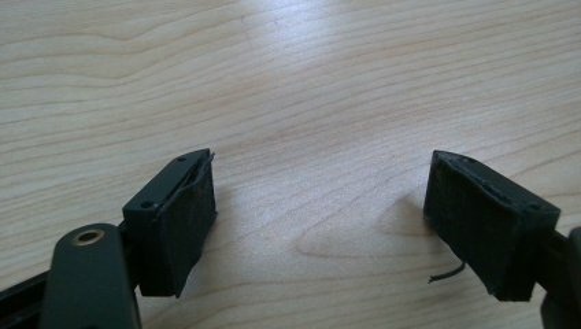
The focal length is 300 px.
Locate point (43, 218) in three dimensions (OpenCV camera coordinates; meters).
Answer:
(-0.090, 0.020, 0.107)

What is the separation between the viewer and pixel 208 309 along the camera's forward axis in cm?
9.4

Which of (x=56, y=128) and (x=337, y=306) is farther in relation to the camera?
(x=56, y=128)

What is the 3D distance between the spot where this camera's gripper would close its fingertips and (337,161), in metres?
0.01

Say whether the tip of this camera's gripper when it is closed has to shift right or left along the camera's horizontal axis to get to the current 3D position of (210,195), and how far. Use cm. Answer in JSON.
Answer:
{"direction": "left", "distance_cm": 3.3}

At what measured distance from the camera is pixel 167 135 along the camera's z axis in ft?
0.40

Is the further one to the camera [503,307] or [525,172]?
[525,172]

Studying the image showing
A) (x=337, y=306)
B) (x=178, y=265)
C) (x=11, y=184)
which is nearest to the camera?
(x=178, y=265)

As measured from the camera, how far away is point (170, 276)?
6.6 cm

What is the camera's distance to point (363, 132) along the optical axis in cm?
12.2

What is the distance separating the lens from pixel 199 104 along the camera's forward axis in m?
0.13

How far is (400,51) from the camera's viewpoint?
141 mm

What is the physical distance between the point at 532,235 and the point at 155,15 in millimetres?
176

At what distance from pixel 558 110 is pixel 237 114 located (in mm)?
136

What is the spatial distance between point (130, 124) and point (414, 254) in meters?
0.12

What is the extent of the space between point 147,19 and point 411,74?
0.13 metres

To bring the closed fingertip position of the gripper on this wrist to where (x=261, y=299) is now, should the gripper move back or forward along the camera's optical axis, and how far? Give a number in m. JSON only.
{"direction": "back", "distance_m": 0.019}

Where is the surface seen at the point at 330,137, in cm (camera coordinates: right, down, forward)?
(1.6, -1.1, 12.0)

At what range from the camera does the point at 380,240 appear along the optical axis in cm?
10.2

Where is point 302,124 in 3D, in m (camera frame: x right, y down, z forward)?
(0.005, -0.017, 0.123)

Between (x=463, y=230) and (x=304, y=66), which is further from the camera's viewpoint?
(x=304, y=66)

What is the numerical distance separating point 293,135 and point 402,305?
0.07 metres

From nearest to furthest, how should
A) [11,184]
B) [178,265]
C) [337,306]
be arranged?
[178,265] < [337,306] < [11,184]

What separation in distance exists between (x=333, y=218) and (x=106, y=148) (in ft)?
0.31

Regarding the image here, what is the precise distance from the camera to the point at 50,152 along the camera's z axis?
0.12 m

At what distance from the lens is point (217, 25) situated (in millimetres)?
149

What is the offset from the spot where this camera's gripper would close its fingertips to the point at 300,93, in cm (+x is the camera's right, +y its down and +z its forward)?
(-0.5, -3.8, 1.6)
